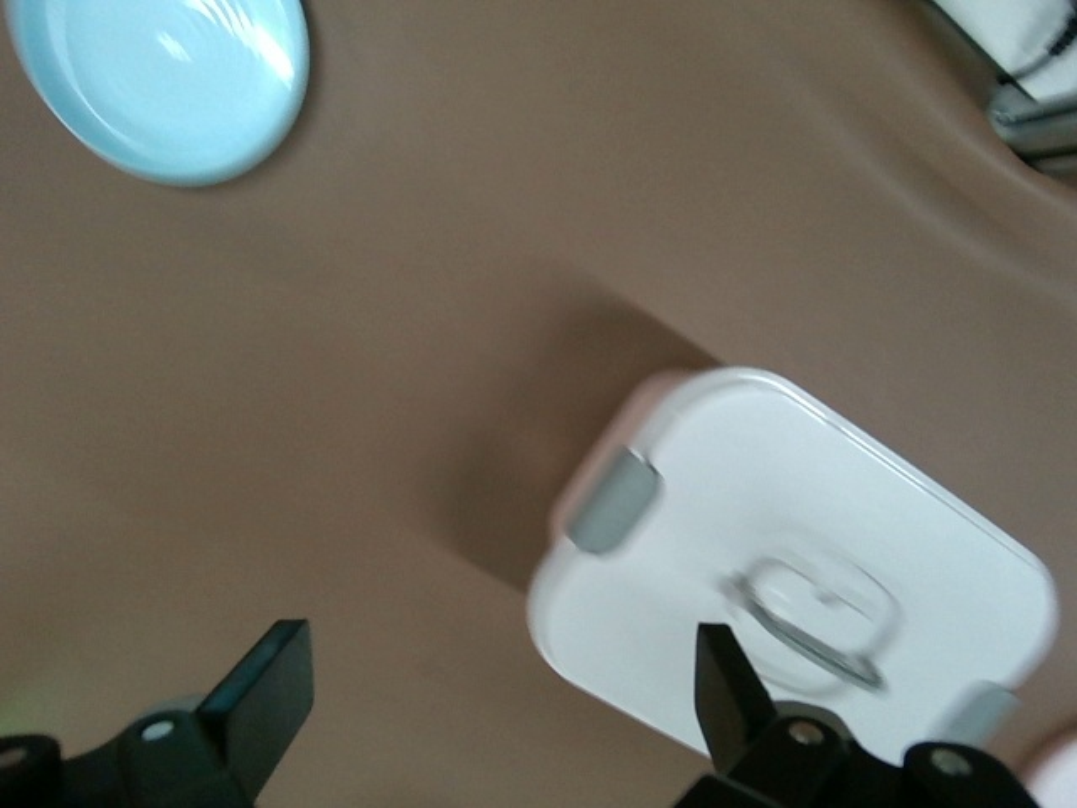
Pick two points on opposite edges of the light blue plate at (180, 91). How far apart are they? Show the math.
Physical span ≈ 17.4 cm
Edges: (39, 92), (303, 92)
Apparent span = 303 − 39 = 264 px
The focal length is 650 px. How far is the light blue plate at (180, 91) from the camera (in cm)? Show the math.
Depth = focal length × physical span ÷ apparent span = 650 × 17.4 ÷ 264 = 42.8 cm
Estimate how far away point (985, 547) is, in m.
0.419
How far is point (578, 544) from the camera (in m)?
0.393
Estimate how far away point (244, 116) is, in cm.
45.5
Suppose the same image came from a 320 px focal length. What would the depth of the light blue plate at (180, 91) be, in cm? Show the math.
Depth = focal length × physical span ÷ apparent span = 320 × 17.4 ÷ 264 = 21.1 cm
